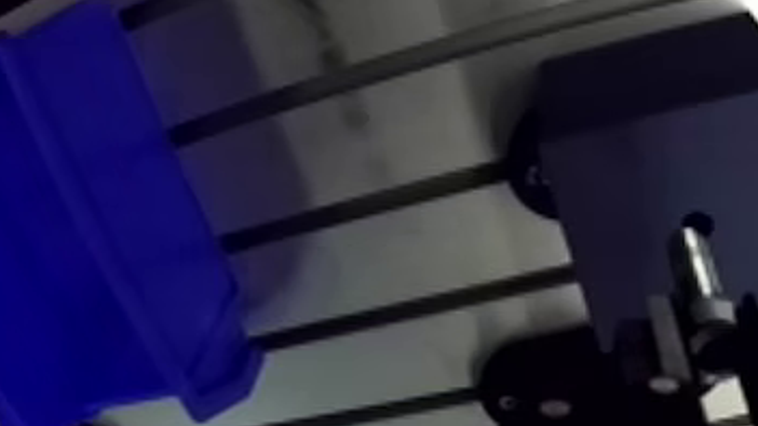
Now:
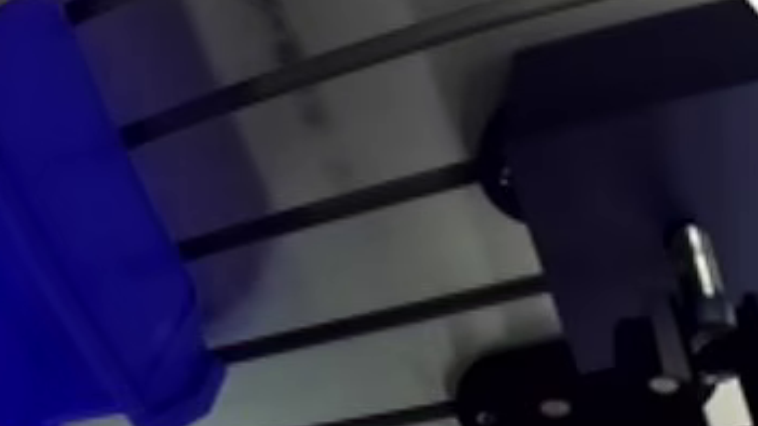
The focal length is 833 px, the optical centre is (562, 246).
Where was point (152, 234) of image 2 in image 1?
[198, 228]
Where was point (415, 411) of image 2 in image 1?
[439, 398]
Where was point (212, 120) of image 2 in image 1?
[258, 121]
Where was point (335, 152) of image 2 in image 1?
[374, 152]
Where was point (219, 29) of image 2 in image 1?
[267, 37]
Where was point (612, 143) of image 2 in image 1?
[635, 144]
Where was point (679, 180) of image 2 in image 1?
[689, 181]
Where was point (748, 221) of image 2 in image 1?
[754, 213]
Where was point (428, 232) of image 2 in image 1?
[458, 227]
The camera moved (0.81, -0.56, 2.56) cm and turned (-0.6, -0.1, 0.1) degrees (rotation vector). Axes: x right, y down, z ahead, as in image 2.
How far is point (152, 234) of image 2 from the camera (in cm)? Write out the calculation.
Same point in image 1: (198, 228)
Lens distortion: too large to triangulate
Depth by eye: about 27.7 cm
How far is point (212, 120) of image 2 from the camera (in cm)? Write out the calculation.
Same point in image 1: (258, 121)
Lens distortion: too large to triangulate
Depth by eye: about 26.6 cm
